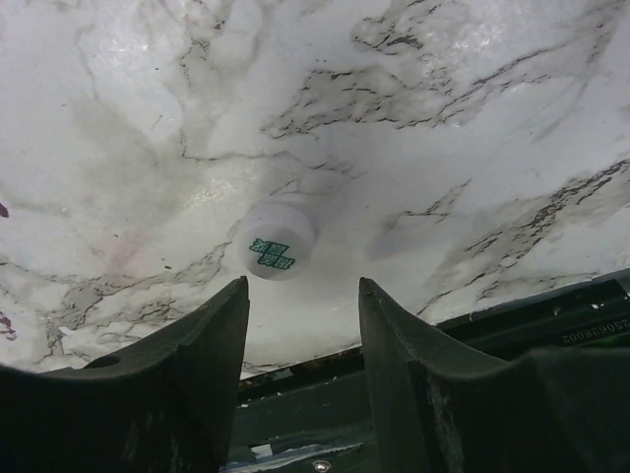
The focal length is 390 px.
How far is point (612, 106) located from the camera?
12.1cm

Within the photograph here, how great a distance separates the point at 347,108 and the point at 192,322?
8.2 centimetres

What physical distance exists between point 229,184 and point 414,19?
0.273 feet

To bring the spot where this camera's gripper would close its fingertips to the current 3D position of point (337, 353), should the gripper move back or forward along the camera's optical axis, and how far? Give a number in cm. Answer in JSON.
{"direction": "forward", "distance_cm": 5.1}

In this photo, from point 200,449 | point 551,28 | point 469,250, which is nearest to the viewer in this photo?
point 200,449

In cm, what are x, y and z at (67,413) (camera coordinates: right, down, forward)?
(-3.2, 2.2, 4.8)

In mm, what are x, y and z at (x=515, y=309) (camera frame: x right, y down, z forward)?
(91, 32, 176)

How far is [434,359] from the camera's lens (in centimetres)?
7.4

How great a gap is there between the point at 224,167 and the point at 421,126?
7.1cm

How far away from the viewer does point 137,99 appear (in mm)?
130

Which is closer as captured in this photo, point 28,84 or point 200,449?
point 200,449

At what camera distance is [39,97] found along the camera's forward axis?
132 mm

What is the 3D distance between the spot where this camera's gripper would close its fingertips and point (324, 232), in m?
0.025

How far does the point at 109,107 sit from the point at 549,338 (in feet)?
0.692

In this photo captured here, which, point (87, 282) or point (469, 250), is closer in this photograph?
point (469, 250)

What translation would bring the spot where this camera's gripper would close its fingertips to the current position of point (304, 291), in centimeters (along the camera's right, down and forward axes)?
(0.0, 0.4, 2.7)

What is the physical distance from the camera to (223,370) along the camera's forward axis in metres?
0.109

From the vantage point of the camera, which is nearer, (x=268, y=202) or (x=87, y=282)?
(x=268, y=202)

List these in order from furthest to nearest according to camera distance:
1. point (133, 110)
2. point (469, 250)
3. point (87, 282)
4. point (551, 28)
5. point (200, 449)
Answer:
point (87, 282) > point (469, 250) > point (133, 110) > point (551, 28) > point (200, 449)

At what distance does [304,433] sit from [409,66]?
224 mm

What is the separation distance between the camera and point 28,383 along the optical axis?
4.1cm

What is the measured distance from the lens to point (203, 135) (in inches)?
5.35

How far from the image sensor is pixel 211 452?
9.7 cm

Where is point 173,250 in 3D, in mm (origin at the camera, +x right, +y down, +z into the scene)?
(-63, 5, 167)

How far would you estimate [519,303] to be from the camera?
0.173 m

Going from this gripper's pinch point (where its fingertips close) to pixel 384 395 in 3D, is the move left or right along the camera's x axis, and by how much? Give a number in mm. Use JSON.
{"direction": "right", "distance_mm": 21}
